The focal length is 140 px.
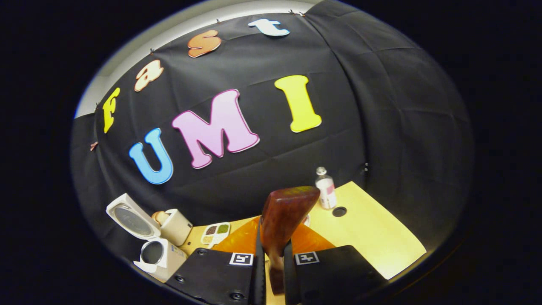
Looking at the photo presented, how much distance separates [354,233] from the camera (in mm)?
297

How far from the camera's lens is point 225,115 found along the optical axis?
608 millimetres

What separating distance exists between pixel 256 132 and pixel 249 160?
0.518ft

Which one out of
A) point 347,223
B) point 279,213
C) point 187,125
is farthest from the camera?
point 187,125

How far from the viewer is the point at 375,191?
0.738m

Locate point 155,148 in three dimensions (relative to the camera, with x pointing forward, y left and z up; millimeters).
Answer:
(564, 652, 33)

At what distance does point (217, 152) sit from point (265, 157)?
23.9 centimetres

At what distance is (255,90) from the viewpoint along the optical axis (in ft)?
2.008

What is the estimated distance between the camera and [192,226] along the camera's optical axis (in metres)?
0.606

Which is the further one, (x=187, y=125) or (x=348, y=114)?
(x=348, y=114)

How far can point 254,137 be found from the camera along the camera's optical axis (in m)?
0.643

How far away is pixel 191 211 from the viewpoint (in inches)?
25.63

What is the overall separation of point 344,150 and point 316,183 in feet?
1.330

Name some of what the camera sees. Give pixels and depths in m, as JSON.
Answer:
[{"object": "wooden spoon", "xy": [284, 217], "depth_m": 0.067}]

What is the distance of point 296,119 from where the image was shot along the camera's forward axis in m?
0.666

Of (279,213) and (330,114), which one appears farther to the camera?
(330,114)

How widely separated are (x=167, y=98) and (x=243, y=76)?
445 mm

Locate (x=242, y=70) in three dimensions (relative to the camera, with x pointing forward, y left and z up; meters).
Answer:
(0.584, 0.149, 0.489)
